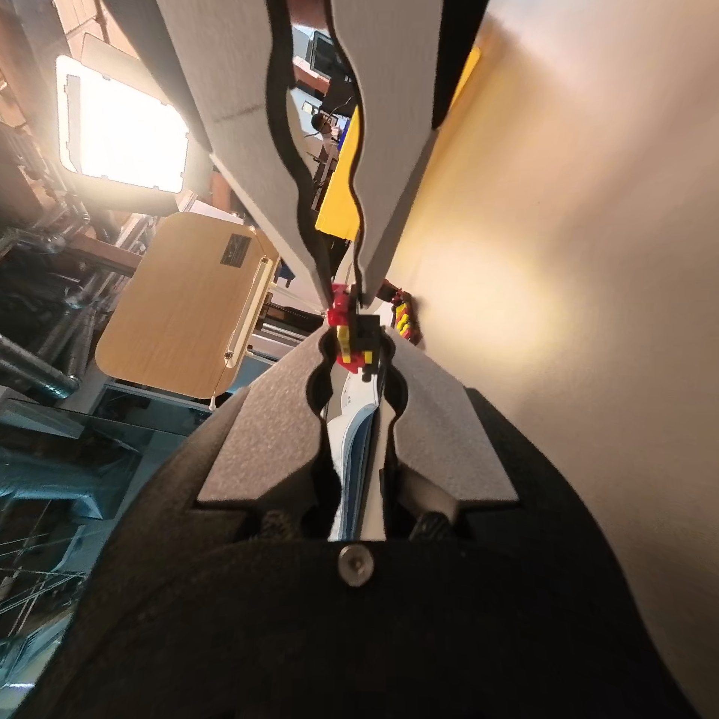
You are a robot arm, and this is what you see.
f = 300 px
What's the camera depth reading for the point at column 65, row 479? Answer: 389.4 centimeters
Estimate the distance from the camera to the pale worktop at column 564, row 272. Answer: 13.6 centimeters
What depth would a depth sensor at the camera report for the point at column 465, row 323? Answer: 19.4 centimeters
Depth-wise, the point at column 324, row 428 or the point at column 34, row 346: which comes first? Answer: The point at column 324, row 428
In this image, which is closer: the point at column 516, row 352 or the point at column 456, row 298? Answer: The point at column 516, row 352
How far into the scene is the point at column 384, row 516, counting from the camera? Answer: 20.5 centimeters
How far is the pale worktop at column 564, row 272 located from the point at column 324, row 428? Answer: 12.9 centimeters
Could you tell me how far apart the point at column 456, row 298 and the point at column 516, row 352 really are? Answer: 7.9 centimeters
